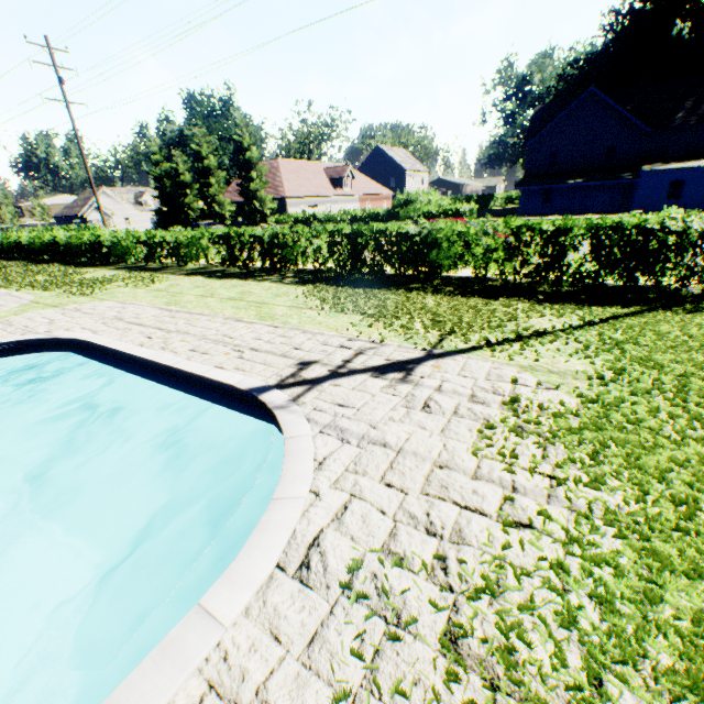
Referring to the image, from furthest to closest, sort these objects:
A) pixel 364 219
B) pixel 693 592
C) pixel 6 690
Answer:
pixel 364 219 → pixel 6 690 → pixel 693 592

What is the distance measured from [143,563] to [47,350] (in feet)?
19.2

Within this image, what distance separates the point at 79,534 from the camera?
21.9 feet

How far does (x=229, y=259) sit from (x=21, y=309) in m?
7.24

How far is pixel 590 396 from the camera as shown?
4.43 meters

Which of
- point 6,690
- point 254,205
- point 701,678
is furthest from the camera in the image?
point 254,205

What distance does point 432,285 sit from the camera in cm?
1080

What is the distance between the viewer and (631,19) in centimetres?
4084

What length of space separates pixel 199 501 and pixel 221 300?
19.3ft

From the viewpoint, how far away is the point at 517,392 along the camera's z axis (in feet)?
15.8

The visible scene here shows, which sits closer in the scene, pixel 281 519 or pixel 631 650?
pixel 631 650

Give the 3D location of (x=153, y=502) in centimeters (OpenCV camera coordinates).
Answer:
(-417, 315, 739)

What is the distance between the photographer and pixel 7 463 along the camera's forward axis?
8.80 meters

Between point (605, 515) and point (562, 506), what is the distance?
343 mm

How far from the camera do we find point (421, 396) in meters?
4.86

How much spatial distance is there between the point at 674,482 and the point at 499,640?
2367 millimetres

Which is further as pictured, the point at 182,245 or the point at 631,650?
the point at 182,245

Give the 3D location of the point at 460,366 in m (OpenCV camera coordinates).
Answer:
(1.73, 0.24, 5.62)

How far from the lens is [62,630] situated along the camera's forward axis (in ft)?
16.6

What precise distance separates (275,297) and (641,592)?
393 inches

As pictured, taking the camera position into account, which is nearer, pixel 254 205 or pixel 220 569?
pixel 220 569

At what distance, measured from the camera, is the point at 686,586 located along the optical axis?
2309 mm

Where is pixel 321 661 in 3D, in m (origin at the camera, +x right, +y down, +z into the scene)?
(-0.18, 1.86, 2.12)
